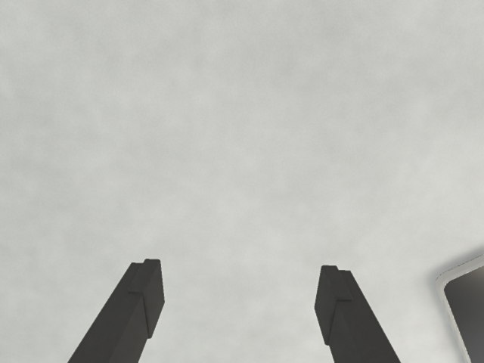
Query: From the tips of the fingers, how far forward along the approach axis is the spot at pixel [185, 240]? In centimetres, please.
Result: 7.6
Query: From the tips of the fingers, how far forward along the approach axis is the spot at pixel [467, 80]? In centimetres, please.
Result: 8.9
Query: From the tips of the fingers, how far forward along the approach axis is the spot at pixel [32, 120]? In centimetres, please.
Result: 7.2
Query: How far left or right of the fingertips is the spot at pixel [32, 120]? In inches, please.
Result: 4.9 left
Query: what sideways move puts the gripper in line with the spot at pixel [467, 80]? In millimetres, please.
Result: 136 right
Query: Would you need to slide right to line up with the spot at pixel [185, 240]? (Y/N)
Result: N
